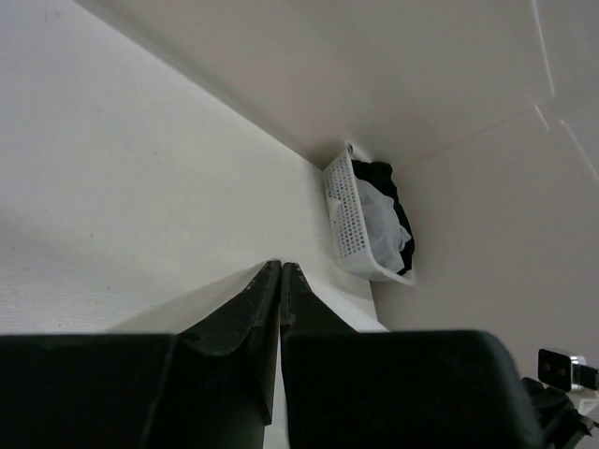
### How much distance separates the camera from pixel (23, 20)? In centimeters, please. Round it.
45 centimeters.

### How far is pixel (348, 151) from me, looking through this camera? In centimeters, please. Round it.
90 centimeters.

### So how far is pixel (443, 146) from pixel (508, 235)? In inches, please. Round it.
12 inches.

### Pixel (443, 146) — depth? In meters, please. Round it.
0.99 meters.

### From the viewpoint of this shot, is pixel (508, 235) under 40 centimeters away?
Nope.

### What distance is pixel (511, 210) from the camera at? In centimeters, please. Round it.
85 centimeters.

